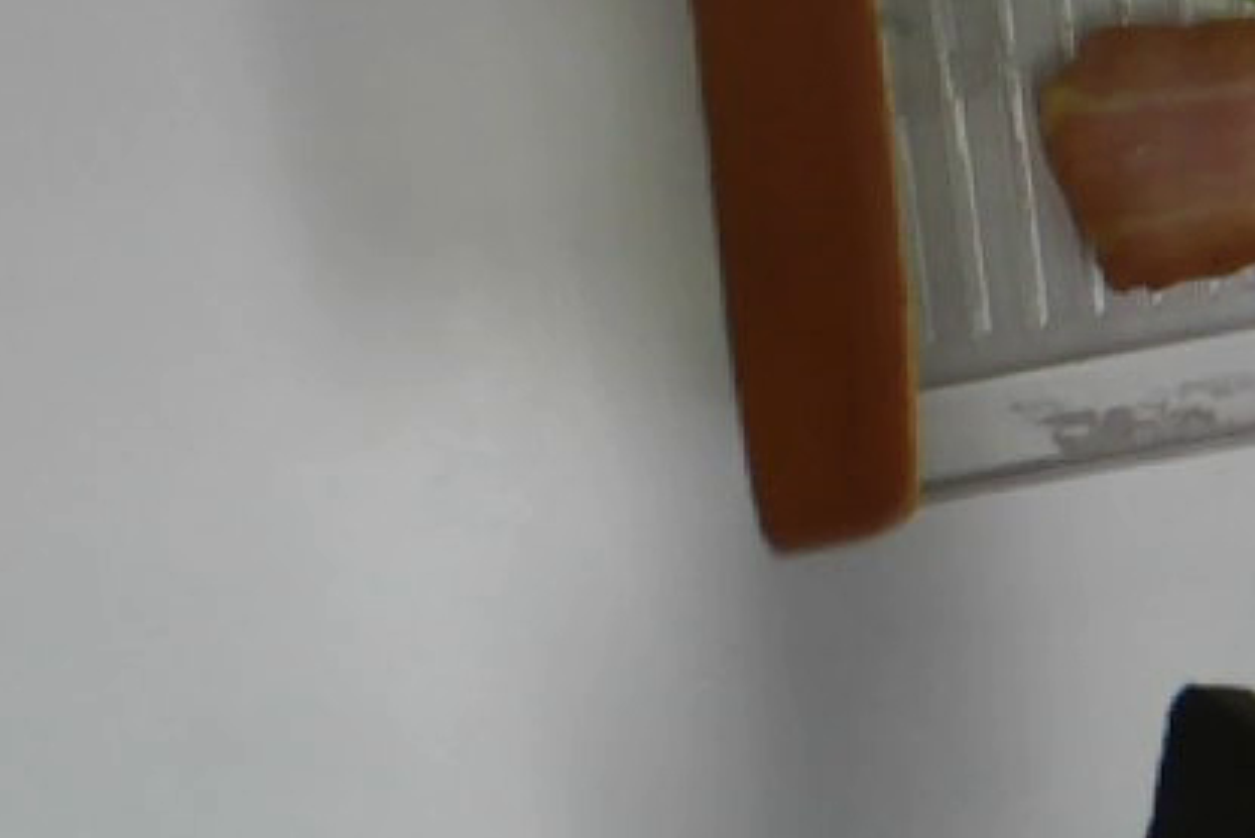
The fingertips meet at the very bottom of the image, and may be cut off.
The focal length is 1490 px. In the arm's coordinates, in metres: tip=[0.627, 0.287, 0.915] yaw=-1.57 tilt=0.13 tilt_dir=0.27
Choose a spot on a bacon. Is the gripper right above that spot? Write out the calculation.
Bacon: pixel (1217, 143)
Going straight down, the gripper lands at: (566, 347)
Error right in the picture: about 0.123 m
Error up in the picture: about 0.044 m
Picture right, in the arm's axes = (cos(yaw), sin(yaw)) = (cos(-1.57), sin(-1.57)) = (0.001, -1.000)
Picture up, in the arm's axes = (-sin(yaw), cos(yaw)) = (1.000, 0.001)
Move = error right * picture right + error up * picture up = 0.123 * (0.001, -1.000) + 0.044 * (1.000, 0.001) = (0.044, -0.123) m
Target = tip + move = (0.627, 0.287) + (0.044, -0.123) = (0.671, 0.164) m
Distance to move = sqrt(0.044^2 + (-0.123)^2) = 0.131 m
Lined up (within 0.02 m)? 0.131 >= 0.02, so no
